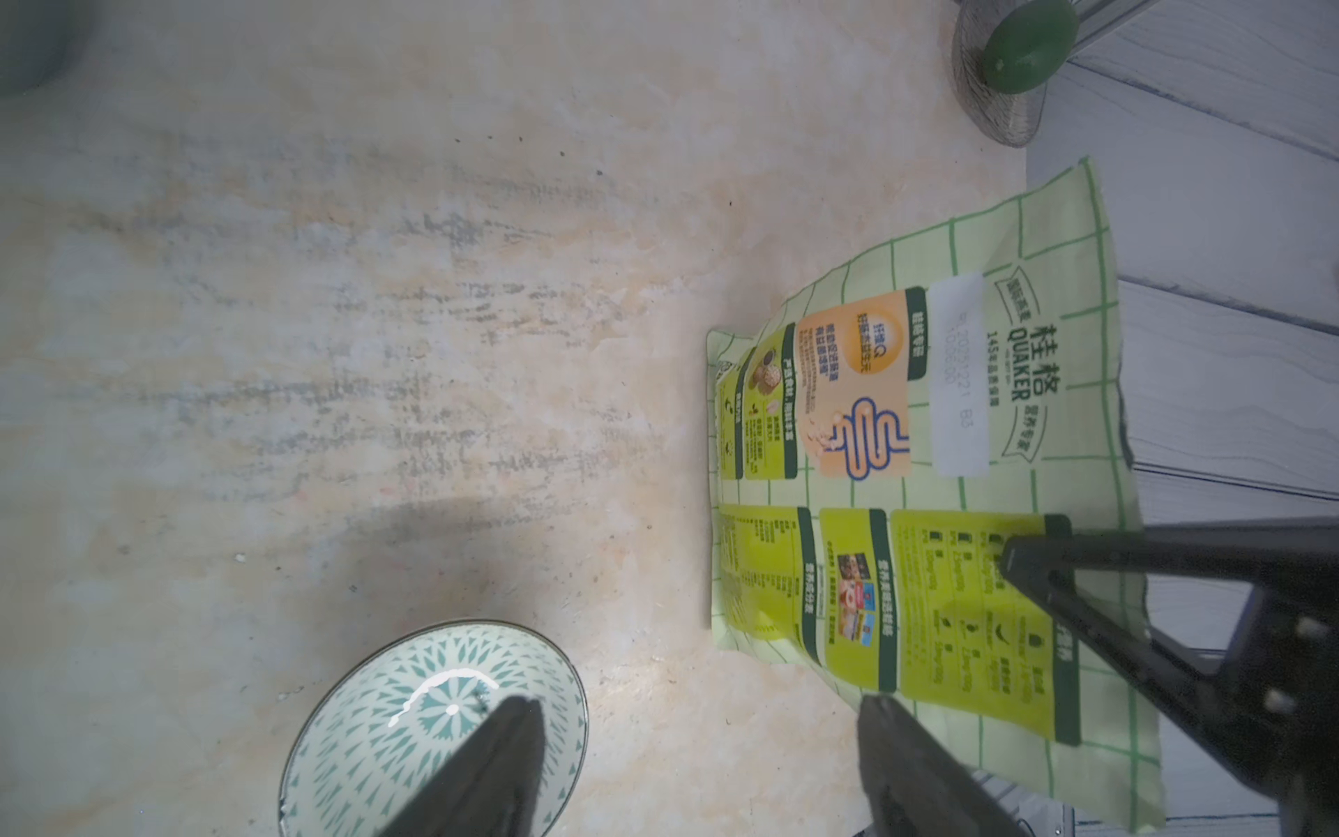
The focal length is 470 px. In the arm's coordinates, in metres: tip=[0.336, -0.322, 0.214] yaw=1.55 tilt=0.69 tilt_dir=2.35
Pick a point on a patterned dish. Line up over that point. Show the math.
Patterned dish: at (402, 710)
Spot straight below the gripper: (510, 541)
Error right in the picture ≈ -0.053 m
Error up in the picture ≈ -0.071 m
Picture right, in the arm's axes = (cos(yaw), sin(yaw)) = (cos(1.55), sin(1.55)) = (0.021, 1.000)
Picture up, in the arm's axes = (-sin(yaw), cos(yaw)) = (-1.000, 0.021)
Move = error right · picture right + error up · picture up = -0.053 · (0.021, 1.000) + (-0.071) · (-1.000, 0.021) = (0.070, -0.054) m
New position = tip + move = (0.336, -0.322) + (0.070, -0.054) = (0.406, -0.376) m
Length of the move = √(0.070² + (-0.054)²) = 0.088 m
Lined up already (within 0.02 m)? 0.088 ≥ 0.02, so no
